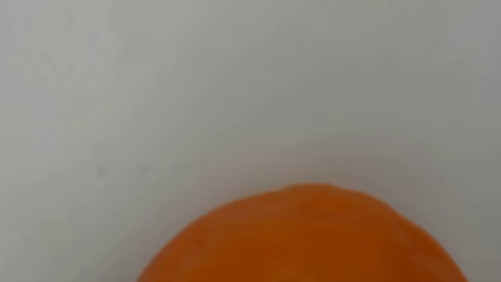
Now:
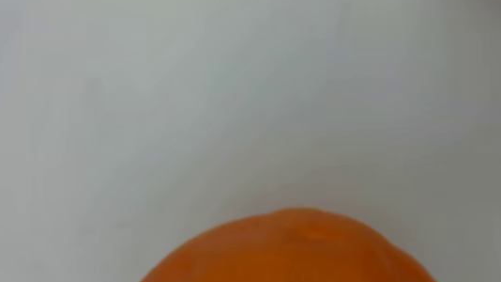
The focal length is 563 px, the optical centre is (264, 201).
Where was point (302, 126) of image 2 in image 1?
[394, 70]
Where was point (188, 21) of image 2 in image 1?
out of view
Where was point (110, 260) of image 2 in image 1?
[130, 218]
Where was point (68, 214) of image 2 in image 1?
[84, 153]
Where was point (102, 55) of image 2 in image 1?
out of view
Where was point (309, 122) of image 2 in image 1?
[402, 66]
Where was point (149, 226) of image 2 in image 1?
[186, 178]
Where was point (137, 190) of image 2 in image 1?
[177, 130]
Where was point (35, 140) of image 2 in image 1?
[52, 49]
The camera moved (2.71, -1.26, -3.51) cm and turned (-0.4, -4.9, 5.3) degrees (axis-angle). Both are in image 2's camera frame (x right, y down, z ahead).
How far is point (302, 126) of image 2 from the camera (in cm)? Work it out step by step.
Match in image 1: (394, 70)
Lens distortion: small
Corrected for the turn = (394, 70) rotated by (0.4, 4.9, -5.3) degrees = (433, 49)
Parallax in x = 433 - 302 = 131 px
Pixels from centre = 433 - 264 = 169 px
Depth = (focal length * move right - pixels from centre * move ahead) / parallax = (563 * 2.71 - 169 * (-3.51)) / 131 = (1525.73 - (-593.19)) / 131 = 2118.92 / 131 = 16.2 cm
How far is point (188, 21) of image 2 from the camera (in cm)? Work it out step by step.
Match in image 1: out of view, so can't triangulate
Depth ~ 15.4 cm
